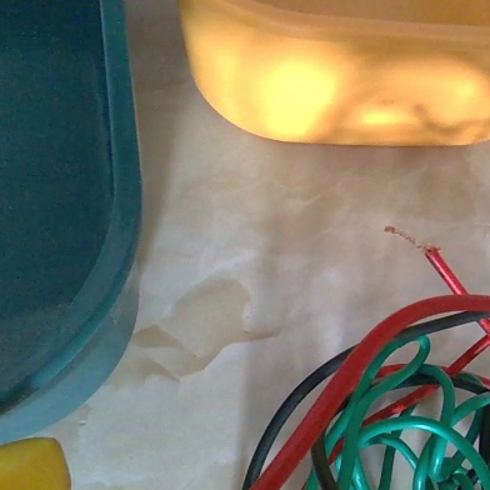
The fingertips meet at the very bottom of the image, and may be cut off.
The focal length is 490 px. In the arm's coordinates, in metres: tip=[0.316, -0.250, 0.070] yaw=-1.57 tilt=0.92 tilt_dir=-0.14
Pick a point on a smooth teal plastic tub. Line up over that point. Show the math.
Smooth teal plastic tub: pixel (29, 180)
Where the gripper would land: (277, 488)
Gap right in the picture: about -0.091 m
Gap up in the picture: about 0.097 m
Picture right, in the arm's axes = (cos(yaw), sin(yaw)) = (cos(-1.57), sin(-1.57)) = (0.001, -1.000)
Picture up, in the arm's axes = (-sin(yaw), cos(yaw)) = (1.000, 0.001)
Move = gap right * picture right + gap up * picture up = -0.091 * (0.001, -1.000) + 0.097 * (1.000, 0.001) = (0.097, 0.091) m
New position = tip + move = (0.316, -0.250) + (0.097, 0.091) = (0.413, -0.159) m
Distance to move = sqrt(0.097^2 + 0.091^2) = 0.133 m
Already lined up (within 0.02 m)? 0.133 >= 0.02, so no
